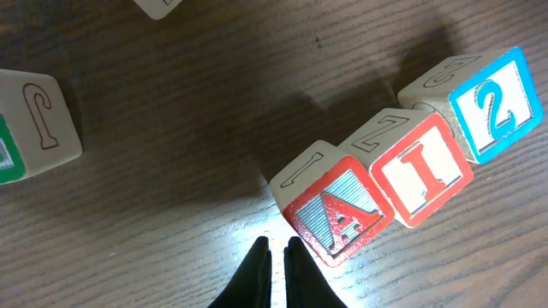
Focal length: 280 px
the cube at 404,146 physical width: 3 centimetres
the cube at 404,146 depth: 9 centimetres
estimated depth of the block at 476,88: 9 centimetres
